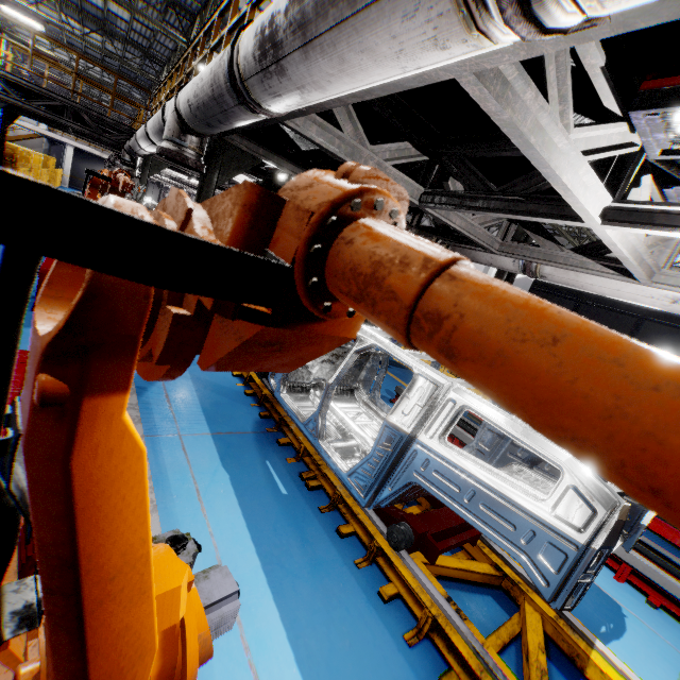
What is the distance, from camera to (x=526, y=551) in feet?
6.51

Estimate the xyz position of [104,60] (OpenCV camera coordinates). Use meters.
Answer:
(-15.27, -18.17, 22.06)

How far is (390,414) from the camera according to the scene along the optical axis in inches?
115

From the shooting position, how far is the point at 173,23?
1430 cm

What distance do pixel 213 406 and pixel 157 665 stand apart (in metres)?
3.94

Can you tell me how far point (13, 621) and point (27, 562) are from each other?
0.52 meters

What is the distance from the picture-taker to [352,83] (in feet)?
5.30

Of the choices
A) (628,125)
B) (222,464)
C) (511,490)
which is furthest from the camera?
(222,464)

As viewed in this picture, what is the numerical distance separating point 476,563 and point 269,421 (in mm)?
2978

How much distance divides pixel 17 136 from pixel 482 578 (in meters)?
52.9

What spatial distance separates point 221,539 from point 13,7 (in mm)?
24621

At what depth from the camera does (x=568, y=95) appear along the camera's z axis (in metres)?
1.90

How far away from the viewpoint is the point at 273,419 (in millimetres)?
4945

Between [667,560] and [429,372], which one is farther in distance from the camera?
[667,560]

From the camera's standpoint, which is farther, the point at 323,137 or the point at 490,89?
the point at 323,137

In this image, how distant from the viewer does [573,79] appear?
8.00ft

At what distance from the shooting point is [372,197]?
576 mm

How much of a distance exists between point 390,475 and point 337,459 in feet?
2.22

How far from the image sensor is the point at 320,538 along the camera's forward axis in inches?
125

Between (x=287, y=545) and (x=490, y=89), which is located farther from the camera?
(x=287, y=545)

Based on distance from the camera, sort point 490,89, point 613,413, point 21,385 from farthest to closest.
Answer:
point 21,385
point 490,89
point 613,413

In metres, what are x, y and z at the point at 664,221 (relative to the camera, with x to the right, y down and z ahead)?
(2.30, -0.84, 2.41)

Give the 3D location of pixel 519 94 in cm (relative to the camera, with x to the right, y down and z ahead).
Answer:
(92, -126, 174)
